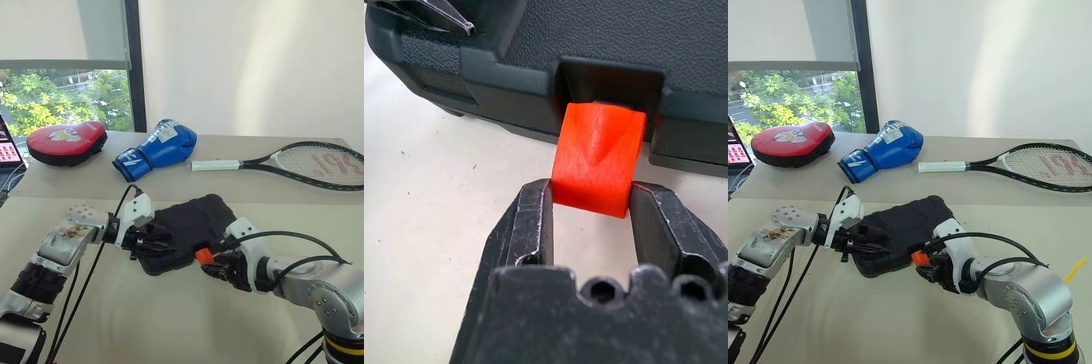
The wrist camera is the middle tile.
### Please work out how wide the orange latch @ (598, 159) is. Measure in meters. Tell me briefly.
The real-world width of the orange latch @ (598, 159) is close to 0.027 metres.

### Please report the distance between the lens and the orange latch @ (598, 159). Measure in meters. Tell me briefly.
The camera sees the orange latch @ (598, 159) at a depth of 0.097 metres.

